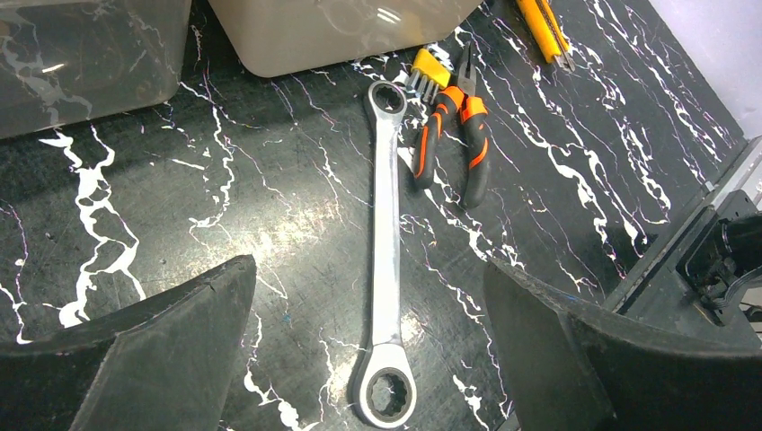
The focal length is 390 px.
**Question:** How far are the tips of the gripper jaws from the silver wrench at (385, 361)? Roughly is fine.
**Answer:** Around 4 inches.

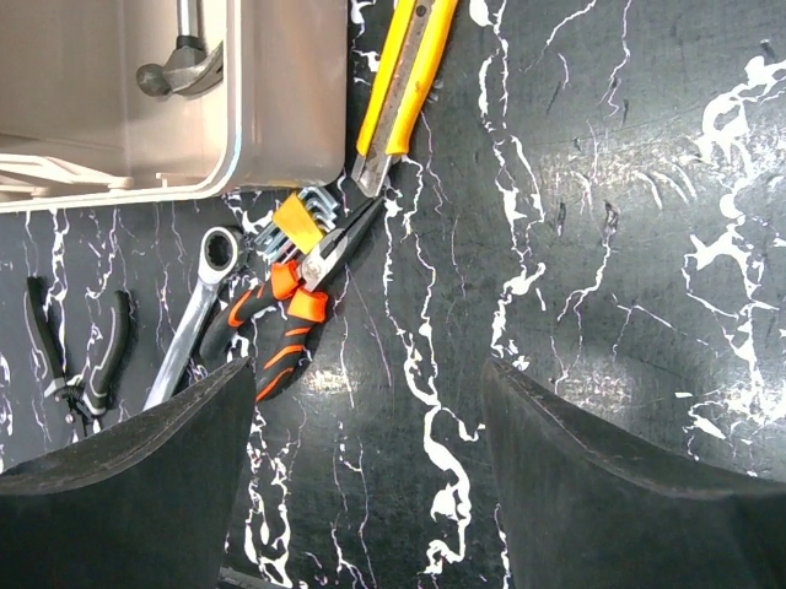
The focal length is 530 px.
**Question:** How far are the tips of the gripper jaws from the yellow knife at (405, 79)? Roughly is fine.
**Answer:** Around 7 inches.

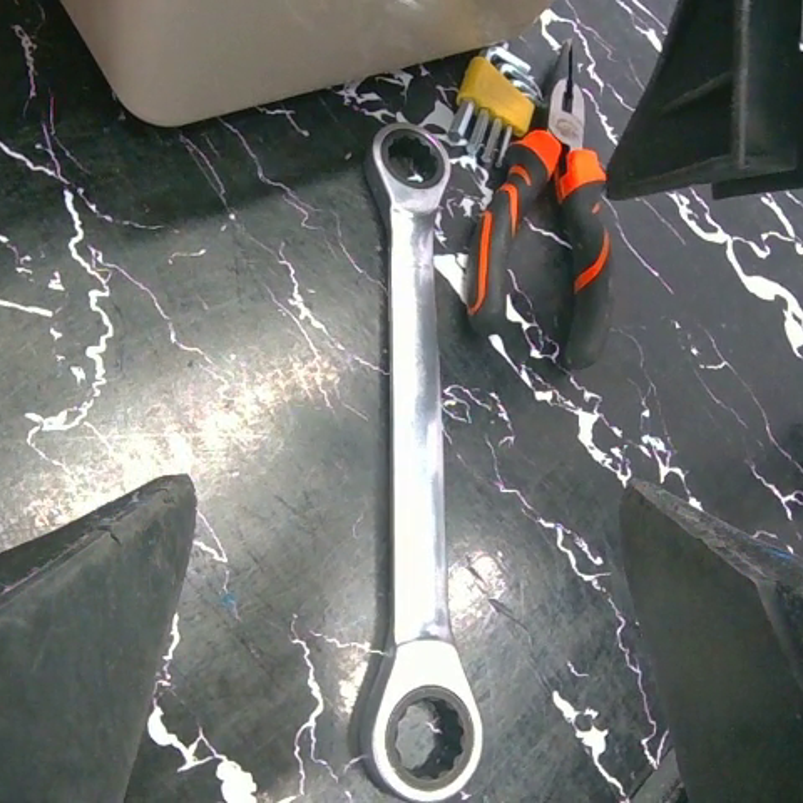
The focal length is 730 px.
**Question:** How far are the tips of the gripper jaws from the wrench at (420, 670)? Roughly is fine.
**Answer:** Around 4 inches.

